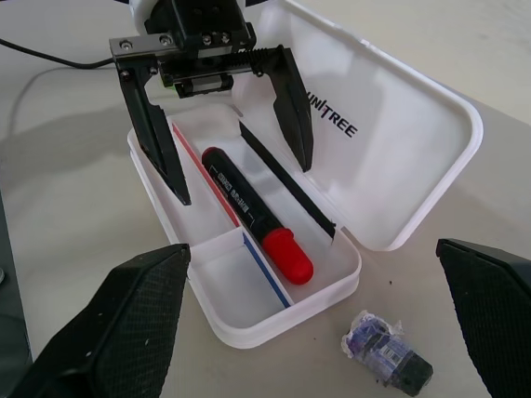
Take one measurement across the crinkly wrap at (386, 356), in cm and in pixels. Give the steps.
True size ≈ 2.2 cm
Endpoints: (372, 373), (402, 337)
Apparent size = sqrt((402 - 372)^2 + (373 - 337)^2) = 47 px
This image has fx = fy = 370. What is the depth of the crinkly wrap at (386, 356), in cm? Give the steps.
Depth = focal length * true size / apparent size = 370 * 2.2 / 47 = 17.3 cm
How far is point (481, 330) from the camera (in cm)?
8.1
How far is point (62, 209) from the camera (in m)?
0.25
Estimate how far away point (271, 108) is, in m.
0.27
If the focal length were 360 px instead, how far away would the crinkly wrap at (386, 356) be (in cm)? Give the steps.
Depth = focal length * true size / apparent size = 360 * 2.2 / 47 = 16.9 cm
